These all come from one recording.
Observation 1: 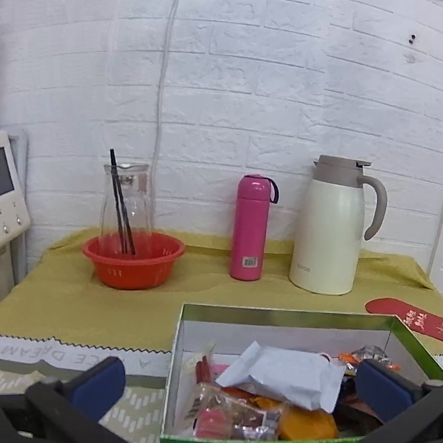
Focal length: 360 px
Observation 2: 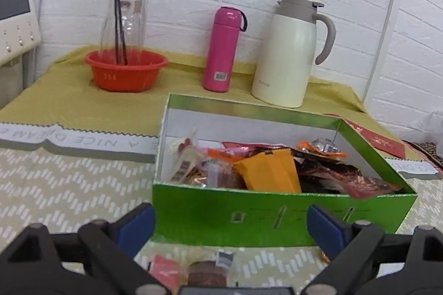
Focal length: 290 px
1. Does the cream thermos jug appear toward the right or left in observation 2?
right
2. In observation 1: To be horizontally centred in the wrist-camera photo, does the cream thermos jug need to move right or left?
left
